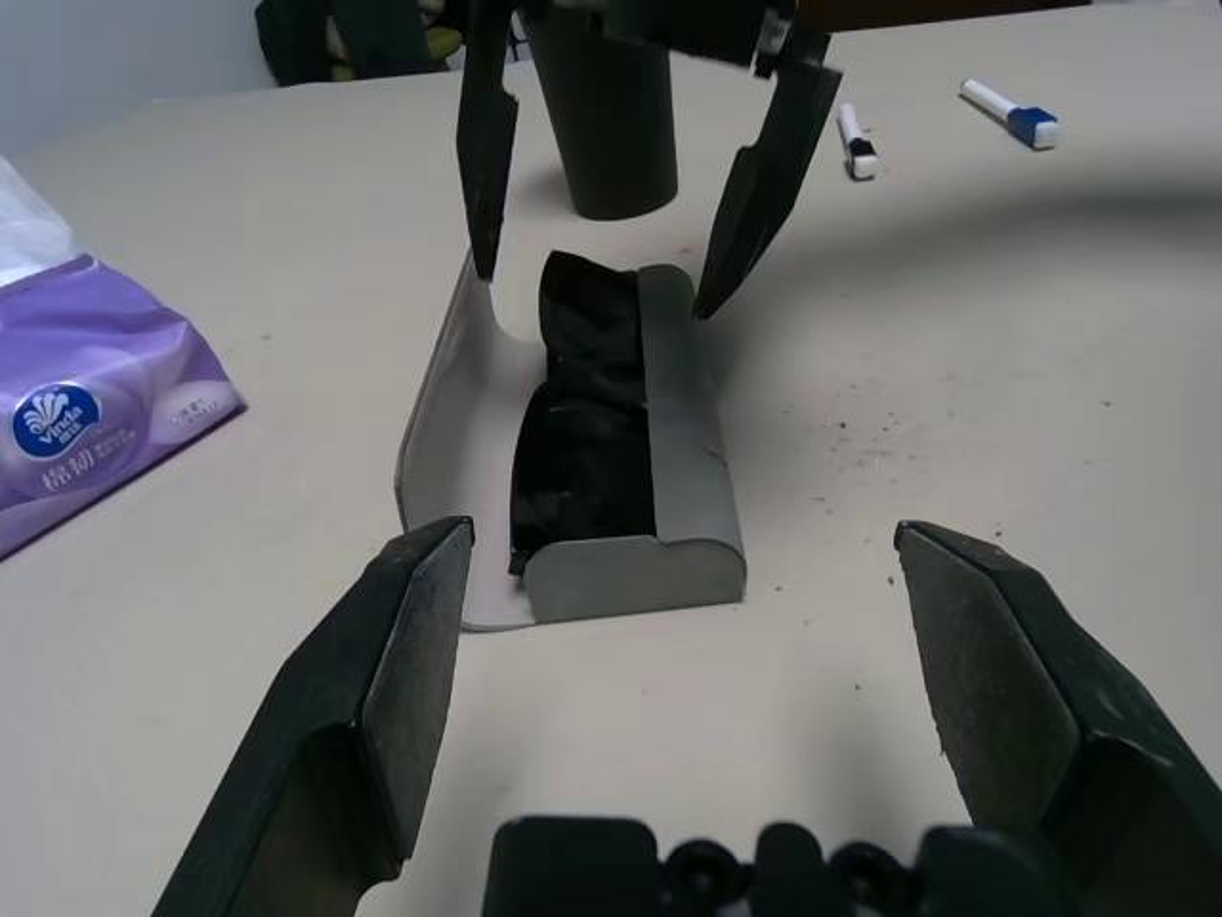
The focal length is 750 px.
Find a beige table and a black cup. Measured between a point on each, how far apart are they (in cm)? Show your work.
Beige table: at (993, 365), depth ≈ 25.0 cm
Black cup: at (606, 117), depth ≈ 36.5 cm
Difference across the image ≈ 19.0 cm
Depth difference = 36.5 - 25.0 = 11.5 cm
Distance = √(difference across the image² + depth difference²) = √(19.0² + 11.5²) = 22.2 cm
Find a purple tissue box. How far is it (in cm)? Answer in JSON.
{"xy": [84, 413], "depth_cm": 26.3}
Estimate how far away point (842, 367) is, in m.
0.265
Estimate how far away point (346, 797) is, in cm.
7.8
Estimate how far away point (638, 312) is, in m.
0.267
